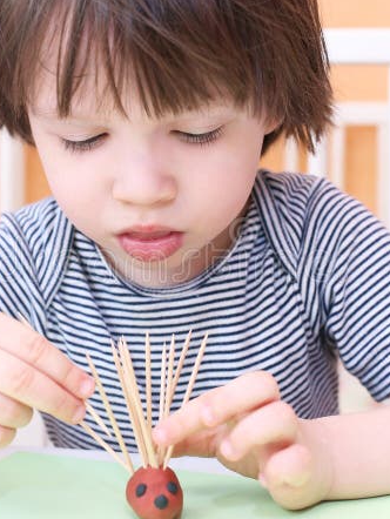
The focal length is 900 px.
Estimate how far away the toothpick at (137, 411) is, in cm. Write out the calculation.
Endpoints: (125, 341), (139, 470)
True span ≈ 6.2 cm
Span in pixels = √((139 - 125)² + (470 - 341)²) = 130 px
Depth = focal length · true span / span in pixels = 900 · 6.2 / 130 = 42.9 cm
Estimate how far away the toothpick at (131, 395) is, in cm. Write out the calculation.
Endpoints: (118, 342), (148, 463)
True span ≈ 6.1 cm
Span in pixels = √((148 - 118)² + (463 - 342)²) = 125 px
Depth = focal length · true span / span in pixels = 900 · 6.1 / 125 = 43.9 cm
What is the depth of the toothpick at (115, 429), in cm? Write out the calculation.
Endpoints: (86, 358), (132, 473)
True span ≈ 6.1 cm
Span in pixels = √((132 - 86)² + (473 - 358)²) = 124 px
Depth = focal length · true span / span in pixels = 900 · 6.1 / 124 = 44.3 cm
